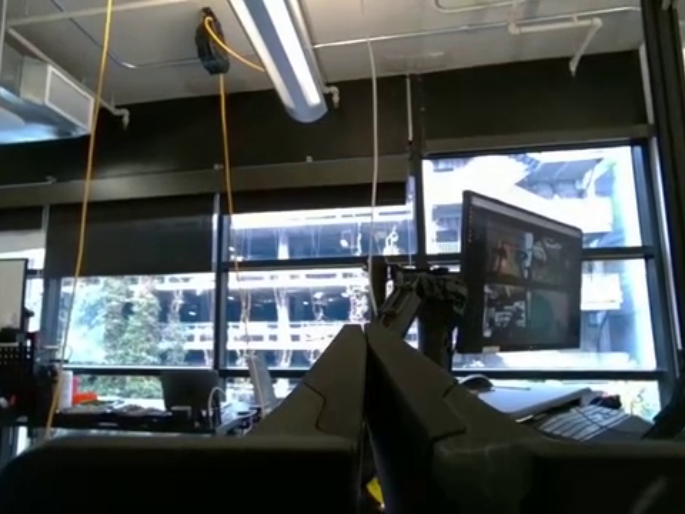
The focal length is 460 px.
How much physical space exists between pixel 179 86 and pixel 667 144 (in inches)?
126.29

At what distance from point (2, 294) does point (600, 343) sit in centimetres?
404.6

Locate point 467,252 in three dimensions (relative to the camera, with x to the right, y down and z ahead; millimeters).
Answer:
(264, -11, 1002)

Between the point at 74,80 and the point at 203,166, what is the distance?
1055 mm

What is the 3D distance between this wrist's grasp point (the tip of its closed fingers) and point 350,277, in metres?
3.028

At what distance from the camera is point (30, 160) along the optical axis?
3.368m

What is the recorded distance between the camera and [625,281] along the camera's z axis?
2962mm

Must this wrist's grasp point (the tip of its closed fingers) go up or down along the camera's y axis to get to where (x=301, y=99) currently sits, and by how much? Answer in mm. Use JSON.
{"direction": "up", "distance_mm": 1006}

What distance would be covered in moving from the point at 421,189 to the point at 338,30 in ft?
3.651

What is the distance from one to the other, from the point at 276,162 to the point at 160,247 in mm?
1025

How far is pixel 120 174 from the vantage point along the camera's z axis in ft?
10.822

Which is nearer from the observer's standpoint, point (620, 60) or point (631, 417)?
point (631, 417)

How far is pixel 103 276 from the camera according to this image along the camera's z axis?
324.1 cm

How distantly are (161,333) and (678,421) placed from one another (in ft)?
10.169

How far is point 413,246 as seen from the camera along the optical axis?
3.089 metres

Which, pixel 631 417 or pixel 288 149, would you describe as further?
pixel 288 149

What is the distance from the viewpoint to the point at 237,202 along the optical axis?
324.0cm

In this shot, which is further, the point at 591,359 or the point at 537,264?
the point at 591,359

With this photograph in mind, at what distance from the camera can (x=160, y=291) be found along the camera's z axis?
10.561ft

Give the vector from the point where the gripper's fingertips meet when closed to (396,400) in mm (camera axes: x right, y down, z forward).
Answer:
(5, 3, -33)

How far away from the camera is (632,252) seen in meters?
2.953

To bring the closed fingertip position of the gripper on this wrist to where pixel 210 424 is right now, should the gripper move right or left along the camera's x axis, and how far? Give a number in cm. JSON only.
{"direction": "left", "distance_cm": 55.0}

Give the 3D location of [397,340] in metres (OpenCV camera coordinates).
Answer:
(0.011, 0.017, 0.095)

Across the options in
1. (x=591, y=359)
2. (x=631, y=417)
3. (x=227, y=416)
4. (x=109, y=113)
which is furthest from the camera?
(x=109, y=113)

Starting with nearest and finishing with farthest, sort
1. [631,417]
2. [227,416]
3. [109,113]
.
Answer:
[631,417] → [227,416] → [109,113]

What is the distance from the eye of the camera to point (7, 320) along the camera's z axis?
3.112 metres

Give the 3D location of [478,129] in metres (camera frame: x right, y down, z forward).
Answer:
(0.892, -0.841, 3.101)
